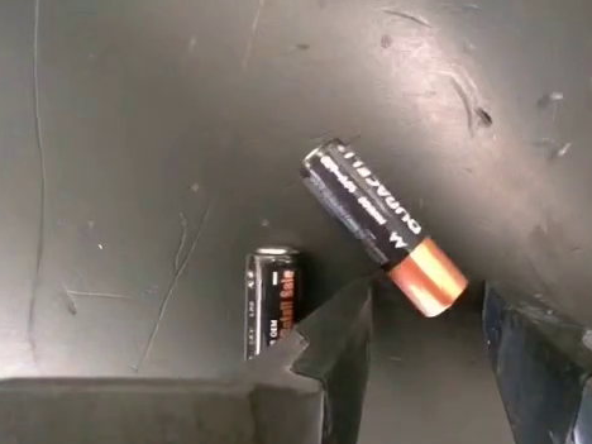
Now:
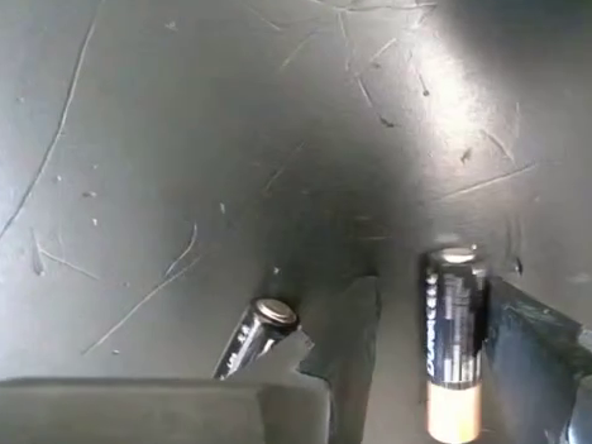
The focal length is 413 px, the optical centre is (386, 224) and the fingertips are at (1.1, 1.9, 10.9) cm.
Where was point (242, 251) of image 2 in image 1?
[228, 218]
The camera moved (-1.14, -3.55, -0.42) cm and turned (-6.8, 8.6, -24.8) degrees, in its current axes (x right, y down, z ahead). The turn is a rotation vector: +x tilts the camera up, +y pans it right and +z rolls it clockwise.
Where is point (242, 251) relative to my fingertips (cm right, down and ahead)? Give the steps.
Same point in image 1: (228, 218)
Lens distortion: small
With the camera's turn undone = (228, 218) rotated by (6.8, -8.6, 24.8) degrees = (180, 82)
Shift in y = 82 - 251 = -169 px
Pixels from centre = 82 - 224 = -142 px
Depth = (focal length · move down - pixels from centre · move ahead) / shift = (413 · (-3.55) - (-142) · (-0.42)) / (-169) = (-1466.15 - 59.64) / (-169) = -1525.79 / (-169) = 9.0 cm
Right of the camera = (x - centre x) · depth / focal length = (242 - 386) · 9.0 / 413 = -3.1 cm
Down from the camera = (y - centre y) · depth / focal length = (251 - 224) · 9.0 / 413 = 0.6 cm
Offset = (right, down, depth) - fingertips = (-3.1, 0.6, 9.0) - (1.1, 1.9, 10.9) = (-4.2, -1.3, -1.9) cm
If I closed now, would that point be between the fingertips? no
